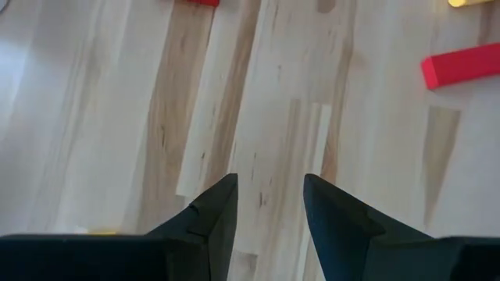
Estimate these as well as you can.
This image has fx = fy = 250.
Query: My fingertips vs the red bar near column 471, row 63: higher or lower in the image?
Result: In the image, the fingertips appear lower than the red bar near column 471, row 63.
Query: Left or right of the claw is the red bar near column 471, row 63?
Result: Right, that's it.
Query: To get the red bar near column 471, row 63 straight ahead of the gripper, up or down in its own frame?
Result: Move up.
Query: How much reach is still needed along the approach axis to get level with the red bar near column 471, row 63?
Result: 0.148m ahead.
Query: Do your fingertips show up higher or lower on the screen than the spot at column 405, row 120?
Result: In the 2D image, the fingertips appear lower than the spot at column 405, row 120.
